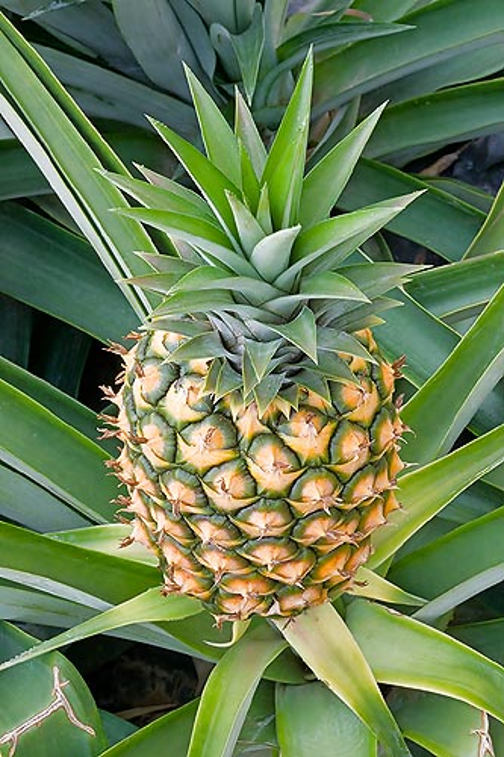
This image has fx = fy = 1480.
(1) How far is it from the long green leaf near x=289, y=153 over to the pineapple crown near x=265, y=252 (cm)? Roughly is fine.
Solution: 4
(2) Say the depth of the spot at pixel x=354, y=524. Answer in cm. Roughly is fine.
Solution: 68
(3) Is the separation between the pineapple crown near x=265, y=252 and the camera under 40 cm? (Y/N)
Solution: N
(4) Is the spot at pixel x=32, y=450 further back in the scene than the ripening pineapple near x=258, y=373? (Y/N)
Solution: Y
